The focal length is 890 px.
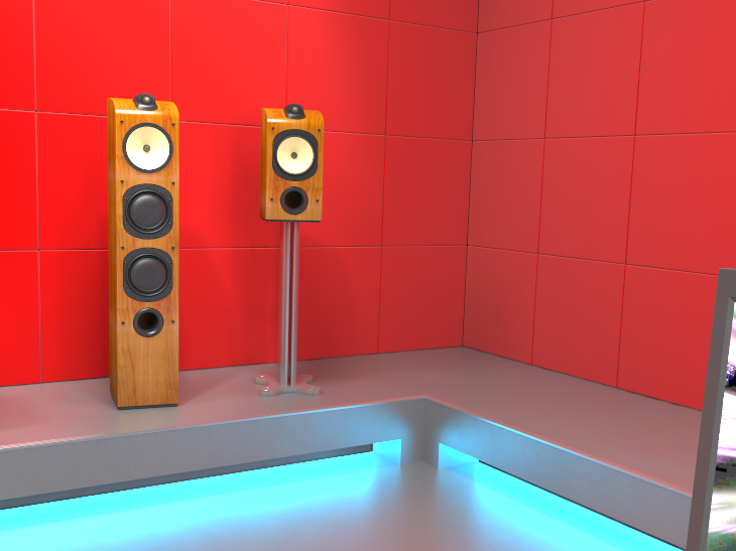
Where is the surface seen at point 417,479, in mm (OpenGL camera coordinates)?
(177, -724, -3136)

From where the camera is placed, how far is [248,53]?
366 centimetres

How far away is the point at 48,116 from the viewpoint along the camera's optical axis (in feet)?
10.7

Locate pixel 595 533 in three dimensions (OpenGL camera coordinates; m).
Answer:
(0.69, -0.79, -2.69)

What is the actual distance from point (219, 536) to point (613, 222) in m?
1.98

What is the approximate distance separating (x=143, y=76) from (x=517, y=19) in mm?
1670

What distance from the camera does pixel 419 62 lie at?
410 centimetres

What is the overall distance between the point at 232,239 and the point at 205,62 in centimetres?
71

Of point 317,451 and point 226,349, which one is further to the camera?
point 226,349

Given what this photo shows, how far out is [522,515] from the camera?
9.26ft

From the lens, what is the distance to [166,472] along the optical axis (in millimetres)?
2805

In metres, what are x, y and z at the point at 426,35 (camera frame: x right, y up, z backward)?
(0.27, 1.09, -4.11)

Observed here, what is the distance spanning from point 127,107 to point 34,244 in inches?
28.2

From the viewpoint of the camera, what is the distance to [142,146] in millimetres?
2960

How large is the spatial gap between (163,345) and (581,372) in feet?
5.73

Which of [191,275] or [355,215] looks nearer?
[191,275]

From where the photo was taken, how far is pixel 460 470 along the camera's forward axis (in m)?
3.25

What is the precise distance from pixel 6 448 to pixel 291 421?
914 mm

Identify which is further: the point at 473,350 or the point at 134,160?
the point at 473,350

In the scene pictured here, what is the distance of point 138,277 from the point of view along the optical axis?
296cm

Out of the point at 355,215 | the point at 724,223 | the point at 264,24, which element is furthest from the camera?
the point at 355,215

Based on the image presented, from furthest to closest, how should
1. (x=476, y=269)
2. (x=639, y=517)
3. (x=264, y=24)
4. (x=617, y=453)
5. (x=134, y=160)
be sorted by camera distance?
1. (x=476, y=269)
2. (x=264, y=24)
3. (x=134, y=160)
4. (x=617, y=453)
5. (x=639, y=517)

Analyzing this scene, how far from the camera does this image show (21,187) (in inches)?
128
